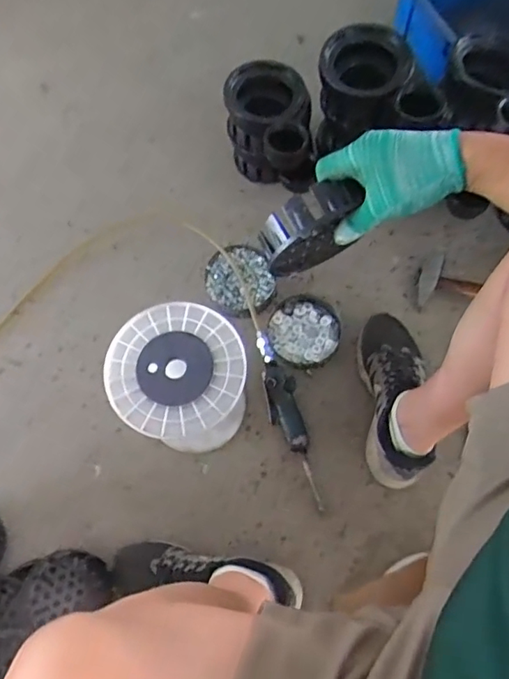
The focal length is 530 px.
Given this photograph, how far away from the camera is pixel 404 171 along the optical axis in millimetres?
471

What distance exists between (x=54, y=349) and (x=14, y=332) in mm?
86

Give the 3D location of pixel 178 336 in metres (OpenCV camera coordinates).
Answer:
(-0.107, -0.004, 0.735)

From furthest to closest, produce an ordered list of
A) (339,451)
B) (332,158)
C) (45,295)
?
(45,295), (339,451), (332,158)

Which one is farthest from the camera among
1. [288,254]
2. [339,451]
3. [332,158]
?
[339,451]

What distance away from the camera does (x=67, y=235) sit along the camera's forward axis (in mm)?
1048

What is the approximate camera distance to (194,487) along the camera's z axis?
2.874ft

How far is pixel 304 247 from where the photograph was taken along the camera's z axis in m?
0.551

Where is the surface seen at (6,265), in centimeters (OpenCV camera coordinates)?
(-48.8, -14.6, 103.3)

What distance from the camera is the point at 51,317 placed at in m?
0.990

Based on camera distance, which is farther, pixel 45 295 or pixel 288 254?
pixel 45 295

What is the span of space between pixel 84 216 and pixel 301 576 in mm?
765

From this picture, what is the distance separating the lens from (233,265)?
96.2 centimetres

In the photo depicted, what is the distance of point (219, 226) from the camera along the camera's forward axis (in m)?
1.030

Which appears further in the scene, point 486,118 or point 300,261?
point 486,118

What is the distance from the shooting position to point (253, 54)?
1273 millimetres

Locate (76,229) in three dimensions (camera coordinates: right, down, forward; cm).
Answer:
(-35.6, -22.1, 105.0)

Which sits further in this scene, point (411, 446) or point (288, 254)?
point (411, 446)

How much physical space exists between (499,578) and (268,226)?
14.42 inches

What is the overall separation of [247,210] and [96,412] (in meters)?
0.474

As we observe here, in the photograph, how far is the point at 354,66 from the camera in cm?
87.5

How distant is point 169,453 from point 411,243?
1.960 feet

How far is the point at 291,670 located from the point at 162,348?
0.435 meters
